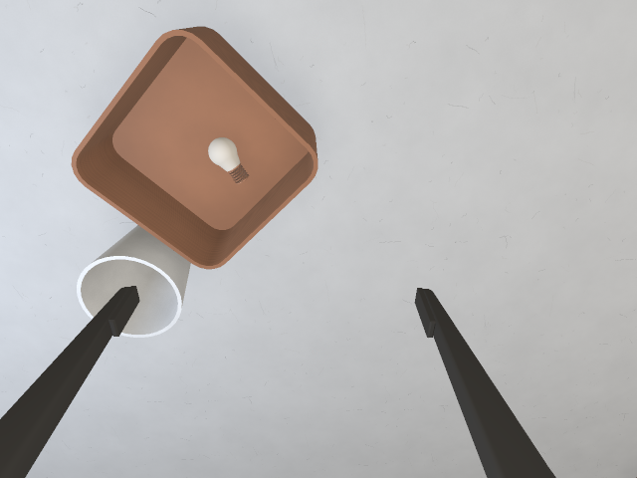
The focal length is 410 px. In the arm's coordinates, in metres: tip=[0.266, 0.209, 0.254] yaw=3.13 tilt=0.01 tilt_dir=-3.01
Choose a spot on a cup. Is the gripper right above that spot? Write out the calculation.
Cup: at (147, 282)
Going straight down, the gripper lands at: (293, 123)
Error right in the picture ≈ -0.136 m
Error up in the picture ≈ -0.141 m
Picture right, in the arm's axes = (cos(yaw), sin(yaw)) = (cos(3.13), sin(3.13)) = (-1.000, 0.012)
Picture up, in the arm's axes = (-sin(yaw), cos(yaw)) = (-0.012, -1.000)
Move = error right · picture right + error up · picture up = -0.136 · (-1.000, 0.012) + (-0.141) · (-0.012, -1.000) = (0.138, 0.139) m
Target = tip + move = (0.266, 0.209) + (0.138, 0.139) = (0.404, 0.348) m
Length of the move = √(0.138² + 0.139²) = 0.196 m
Lined up (within 0.02 m)? 0.196 ≥ 0.02, so no
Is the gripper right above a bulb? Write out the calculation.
Bulb: at (227, 158)
Going straight down, the gripper lands at: (293, 123)
Error right in the picture ≈ -0.054 m
Error up in the picture ≈ -0.024 m
Picture right, in the arm's axes = (cos(yaw), sin(yaw)) = (cos(3.13), sin(3.13)) = (-1.000, 0.012)
Picture up, in the arm's axes = (-sin(yaw), cos(yaw)) = (-0.012, -1.000)
Move = error right · picture right + error up · picture up = -0.054 · (-1.000, 0.012) + (-0.024) · (-0.012, -1.000) = (0.054, 0.023) m
Target = tip + move = (0.266, 0.209) + (0.054, 0.023) = (0.320, 0.232) m
Length of the move = √(0.054² + 0.023²) = 0.059 m
Lined up (within 0.02 m)? 0.059 ≥ 0.02, so no
